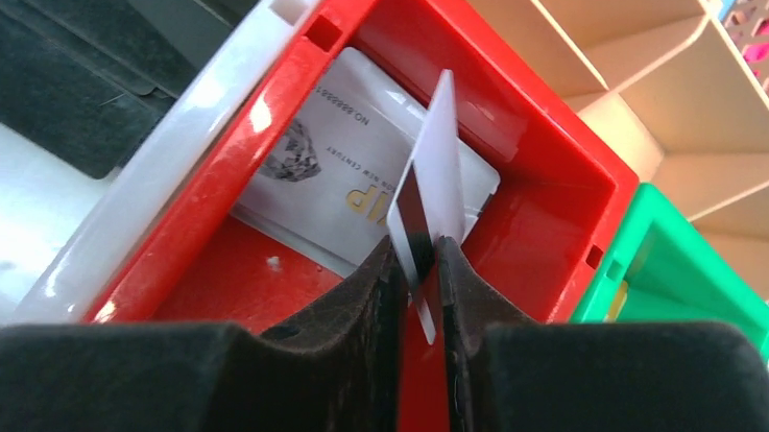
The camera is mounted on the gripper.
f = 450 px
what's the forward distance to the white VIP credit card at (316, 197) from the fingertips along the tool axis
2.8 cm

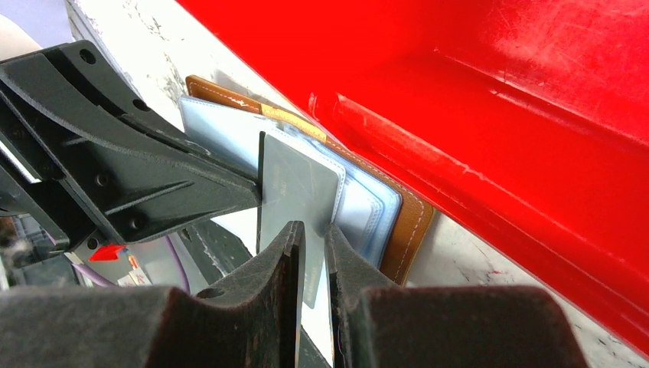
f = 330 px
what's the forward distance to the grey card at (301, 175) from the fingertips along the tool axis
2.4 cm

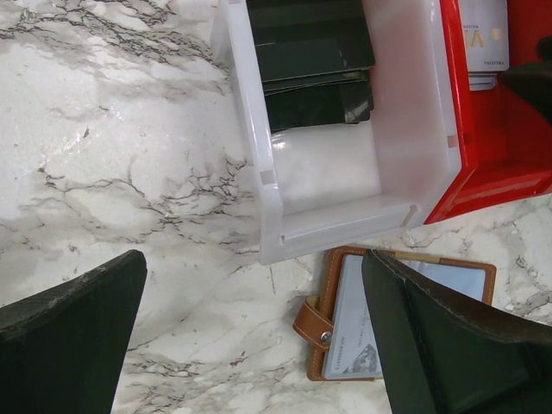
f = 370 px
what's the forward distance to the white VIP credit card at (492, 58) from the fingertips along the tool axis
18.7 cm

